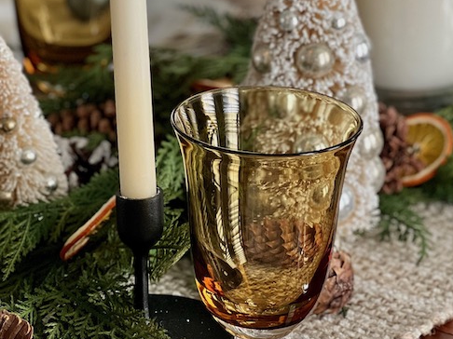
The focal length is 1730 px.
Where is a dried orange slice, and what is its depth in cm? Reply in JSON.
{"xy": [428, 144], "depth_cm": 123.9}
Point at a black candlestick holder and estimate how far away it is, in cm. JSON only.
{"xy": [164, 306], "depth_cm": 106.2}
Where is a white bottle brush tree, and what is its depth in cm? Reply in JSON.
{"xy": [323, 52], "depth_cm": 114.3}
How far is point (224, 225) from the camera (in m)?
0.957
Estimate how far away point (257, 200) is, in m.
0.948
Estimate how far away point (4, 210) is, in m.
1.088
